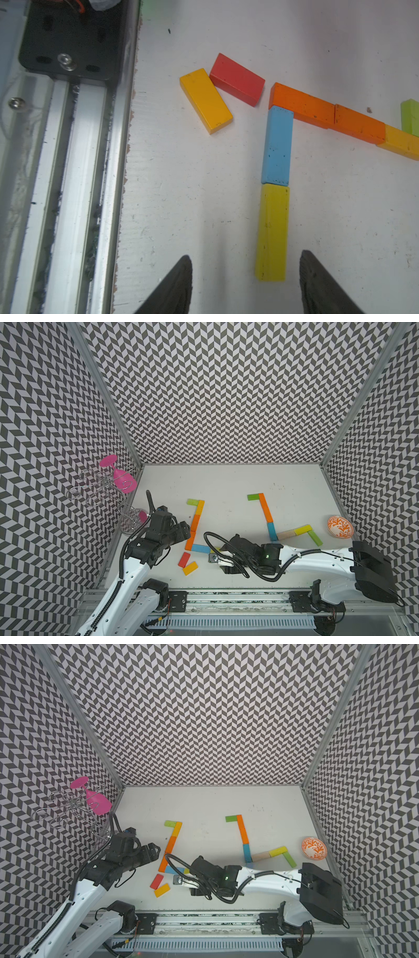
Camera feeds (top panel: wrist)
What distance separates the lemon-yellow wooden body block seen at <273, 231> from the camera? Tell me briefly.
Answer:
I'd say 17.2 cm.
Work out how far point <352, 217> is from the camera's viewpoint. Tell me briefly.
Answer:
Point <352, 217> sits about 20.5 cm away.
What depth does the camera see point <67, 70> at? Tell me briefly.
Answer:
The depth is 17.9 cm.
How far away from the viewer does point <200, 35> sit? Tell me briefly.
Answer:
Roughly 22.5 cm from the viewpoint.
